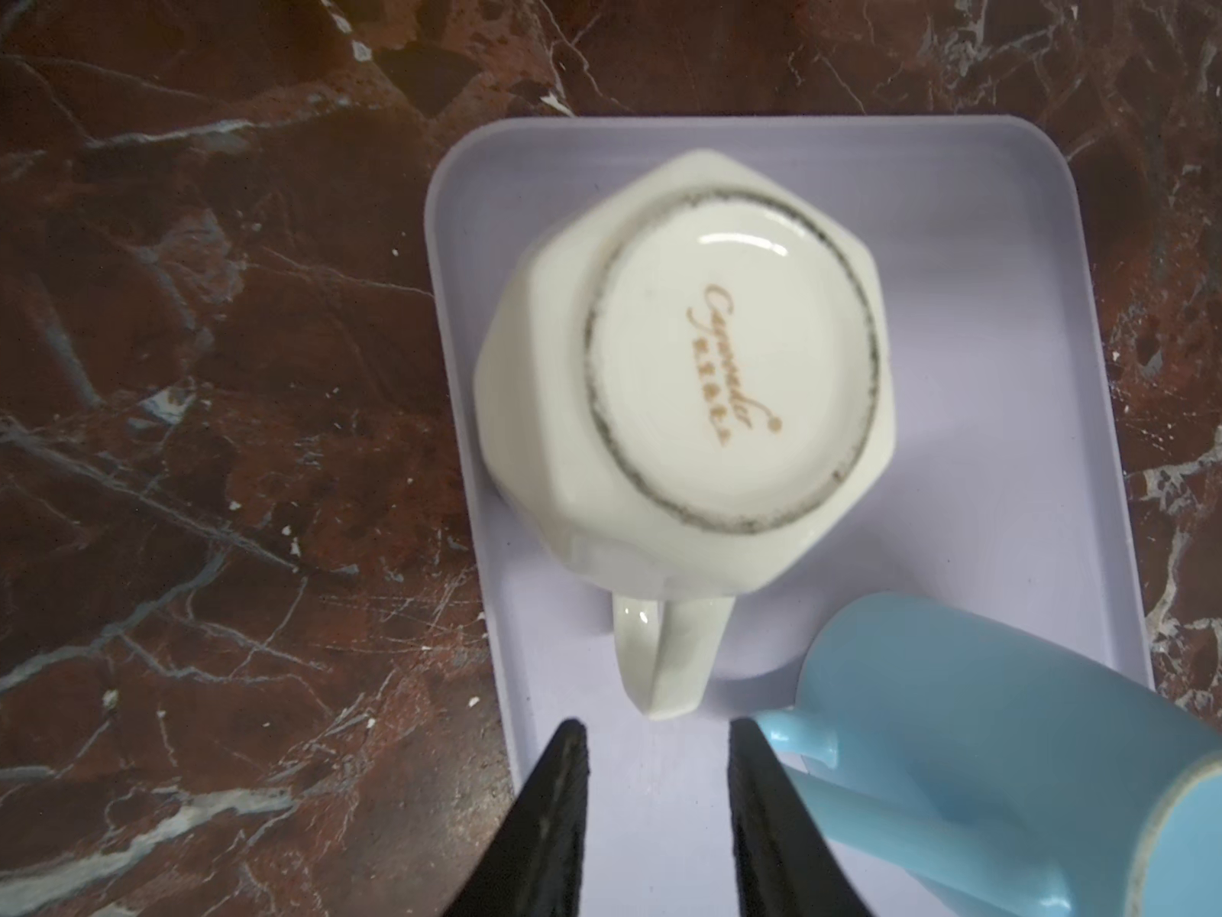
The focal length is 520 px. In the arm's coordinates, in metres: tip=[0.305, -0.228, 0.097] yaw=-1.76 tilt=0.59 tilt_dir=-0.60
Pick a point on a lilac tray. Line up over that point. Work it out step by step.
Lilac tray: at (989, 523)
Where the gripper would land: (586, 633)
Gap right in the picture ≈ 0.175 m
Gap up in the picture ≈ 0.033 m
Picture right, in the arm's axes = (cos(yaw), sin(yaw)) = (cos(-1.76), sin(-1.76)) = (-0.188, -0.982)
Picture up, in the arm's axes = (-sin(yaw), cos(yaw)) = (0.982, -0.188)
Move = gap right × picture right + gap up × picture up = 0.175 × (-0.188, -0.982) + 0.033 × (0.982, -0.188) = (0.000, -0.178) m
Target = tip + move = (0.305, -0.228) + (0.000, -0.178) = (0.305, -0.406) m
Length of the move = √(0.000² + (-0.178)²) = 0.178 m
Already lined up (within 0.02 m)? 0.178 ≥ 0.02, so no
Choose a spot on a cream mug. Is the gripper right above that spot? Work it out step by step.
Cream mug: at (683, 383)
Where the gripper would land: (586, 633)
Gap right in the picture ≈ -0.002 m
Gap up in the picture ≈ 0.060 m
Picture right, in the arm's axes = (cos(yaw), sin(yaw)) = (cos(-1.76), sin(-1.76)) = (-0.188, -0.982)
Picture up, in the arm's axes = (-sin(yaw), cos(yaw)) = (0.982, -0.188)
Move = gap right × picture right + gap up × picture up = -0.002 × (-0.188, -0.982) + 0.060 × (0.982, -0.188) = (0.059, -0.009) m
Target = tip + move = (0.305, -0.228) + (0.059, -0.009) = (0.364, -0.237) m
Length of the move = √(0.059² + (-0.009)²) = 0.060 m
Lined up (within 0.02 m)? 0.060 ≥ 0.02, so no
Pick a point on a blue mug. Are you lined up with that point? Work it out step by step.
Blue mug: at (1004, 769)
Where the gripper would land: (586, 633)
Gap right in the picture ≈ 0.090 m
Gap up in the picture ≈ -0.016 m
Picture right, in the arm's axes = (cos(yaw), sin(yaw)) = (cos(-1.76), sin(-1.76)) = (-0.188, -0.982)
Picture up, in the arm's axes = (-sin(yaw), cos(yaw)) = (0.982, -0.188)
Move = gap right × picture right + gap up × picture up = 0.090 × (-0.188, -0.982) + (-0.016) × (0.982, -0.188) = (-0.033, -0.085) m
Target = tip + move = (0.305, -0.228) + (-0.033, -0.085) = (0.272, -0.313) m
Length of the move = √((-0.033)² + (-0.085)²) = 0.091 m
Lined up (within 0.02 m)? 0.091 ≥ 0.02, so no
